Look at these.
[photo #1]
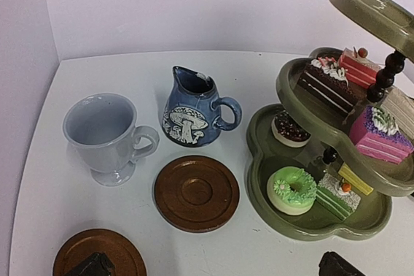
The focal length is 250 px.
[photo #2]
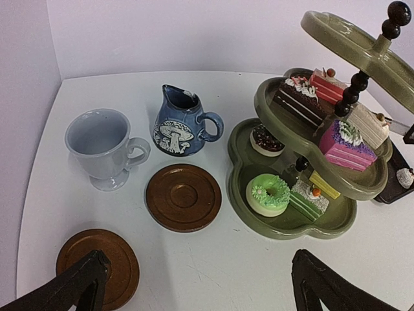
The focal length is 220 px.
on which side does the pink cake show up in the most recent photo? Right
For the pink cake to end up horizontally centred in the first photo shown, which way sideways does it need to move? Left
